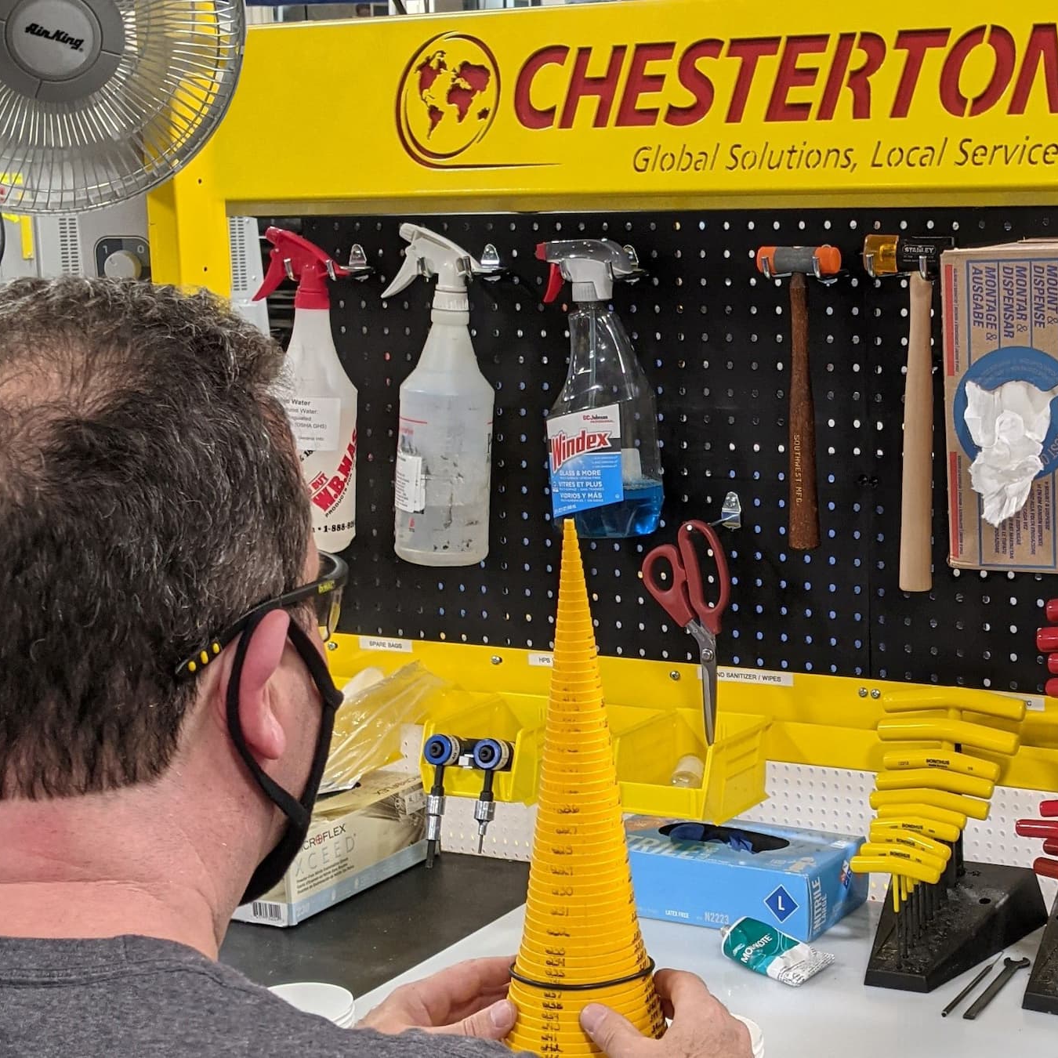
Looking at the white trigger spray bottle @ column 444, row 417, how wide is it?
Answer: 0.3ft
Sanity check: how long is the white trigger spray bottle @ column 444, row 417 really?
Answer: 0.9ft
What distance is the white trigger spray bottle @ column 444, row 417 from the camera at?
Answer: 6.9ft
